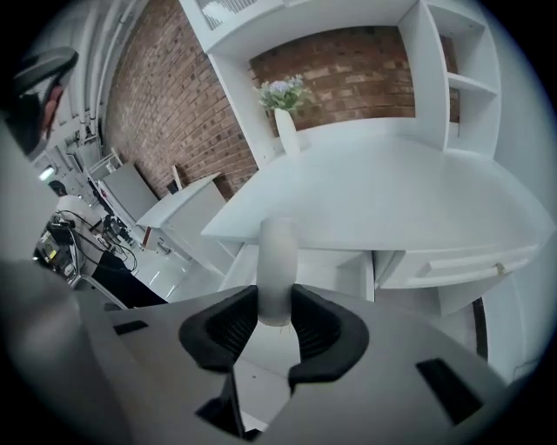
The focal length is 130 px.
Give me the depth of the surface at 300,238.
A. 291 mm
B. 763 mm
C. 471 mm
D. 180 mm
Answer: D. 180 mm
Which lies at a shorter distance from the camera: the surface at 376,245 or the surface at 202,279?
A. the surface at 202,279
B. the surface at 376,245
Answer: B. the surface at 376,245
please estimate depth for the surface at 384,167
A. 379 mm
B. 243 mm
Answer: B. 243 mm
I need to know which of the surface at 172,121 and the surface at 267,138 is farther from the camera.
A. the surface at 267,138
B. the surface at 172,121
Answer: B. the surface at 172,121
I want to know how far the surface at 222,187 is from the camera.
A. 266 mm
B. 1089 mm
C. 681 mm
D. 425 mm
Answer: B. 1089 mm
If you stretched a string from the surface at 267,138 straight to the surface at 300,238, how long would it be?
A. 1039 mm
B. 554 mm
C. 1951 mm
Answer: B. 554 mm
